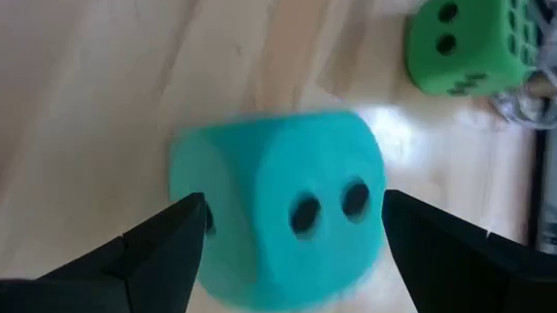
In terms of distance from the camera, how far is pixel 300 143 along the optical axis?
133 mm

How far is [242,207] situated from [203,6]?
0.423 feet

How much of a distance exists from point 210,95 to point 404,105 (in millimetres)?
196

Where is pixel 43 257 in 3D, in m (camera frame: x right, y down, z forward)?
(-0.102, 0.044, 0.143)

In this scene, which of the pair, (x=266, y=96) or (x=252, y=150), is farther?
(x=266, y=96)

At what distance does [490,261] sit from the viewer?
0.220 feet

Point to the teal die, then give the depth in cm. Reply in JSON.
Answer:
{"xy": [278, 207], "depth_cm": 12.5}

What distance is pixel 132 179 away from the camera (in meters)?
0.17

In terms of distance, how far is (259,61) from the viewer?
215mm

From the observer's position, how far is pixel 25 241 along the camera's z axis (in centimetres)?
13.9

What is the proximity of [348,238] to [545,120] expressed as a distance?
1.545ft

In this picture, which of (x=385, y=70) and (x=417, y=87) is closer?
(x=385, y=70)

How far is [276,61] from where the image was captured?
222 millimetres

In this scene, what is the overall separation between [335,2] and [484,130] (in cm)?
27.6

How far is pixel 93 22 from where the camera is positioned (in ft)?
0.51

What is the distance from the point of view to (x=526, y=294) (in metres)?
0.06

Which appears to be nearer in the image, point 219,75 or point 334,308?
point 219,75

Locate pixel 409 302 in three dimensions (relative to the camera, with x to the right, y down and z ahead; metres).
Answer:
(0.120, 0.134, 0.311)
